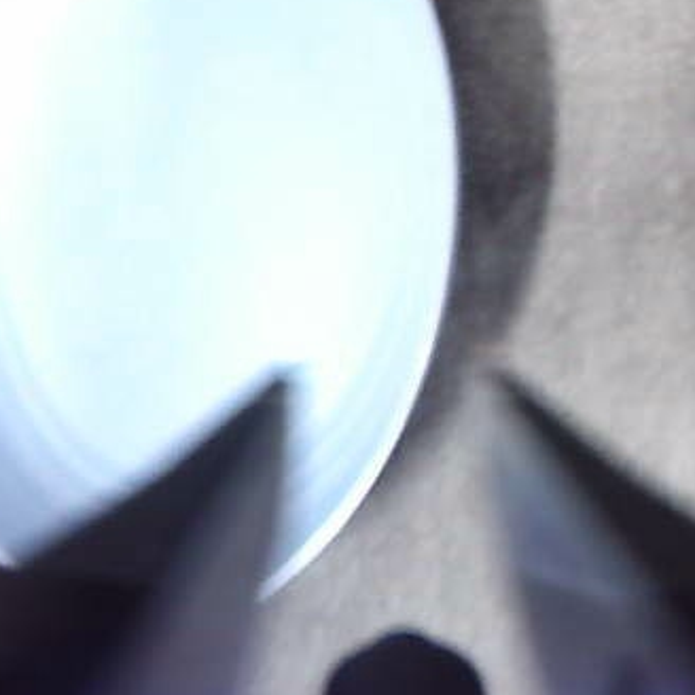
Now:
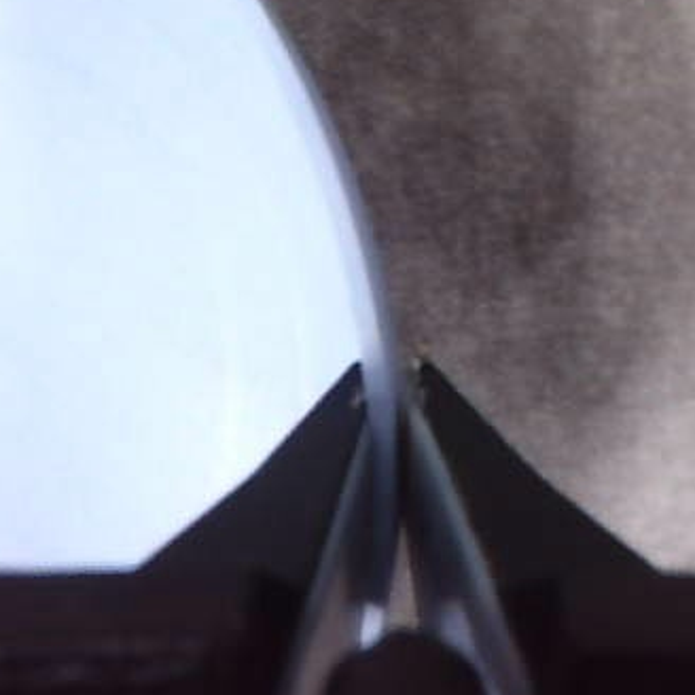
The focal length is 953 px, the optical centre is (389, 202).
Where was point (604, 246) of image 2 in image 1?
[558, 199]
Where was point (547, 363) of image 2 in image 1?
[509, 302]
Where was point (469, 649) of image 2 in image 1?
on the gripper
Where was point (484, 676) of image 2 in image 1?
on the gripper
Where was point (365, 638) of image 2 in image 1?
moved
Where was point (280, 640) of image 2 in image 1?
on the gripper
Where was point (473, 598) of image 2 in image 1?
on the gripper
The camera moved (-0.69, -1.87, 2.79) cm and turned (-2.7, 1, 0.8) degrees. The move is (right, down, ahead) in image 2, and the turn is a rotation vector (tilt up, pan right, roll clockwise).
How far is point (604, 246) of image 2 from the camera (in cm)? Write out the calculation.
Match in image 1: (558, 199)
Lens distortion: small
Corrected for the turn = (558, 199) rotated by (2.7, -1, -0.8) degrees = (541, 152)
Parallax in y = 152 - 246 = -94 px
Pixels from centre = 152 - 202 = -50 px
Depth = (focal length * move down - pixels from centre * move ahead) / parallax = (953 * (-1.87) - (-50) * 2.79) / (-94) = (-1782.11 - (-139.5)) / (-94) = -1642.61 / (-94) = 17.5 cm
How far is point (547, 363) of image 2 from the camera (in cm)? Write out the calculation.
Match in image 1: (509, 302)
Lens distortion: small
Corrected for the turn = (509, 302) rotated by (2.7, -1, -0.8) degrees = (493, 255)
Parallax in y = 255 - 363 = -108 px
Pixels from centre = 255 - 202 = 53 px
Depth = (focal length * move down - pixels from centre * move ahead) / parallax = (953 * (-1.87) - 53 * 2.79) / (-108) = (-1782.11 - 147.87) / (-108) = -1929.98 / (-108) = 17.9 cm
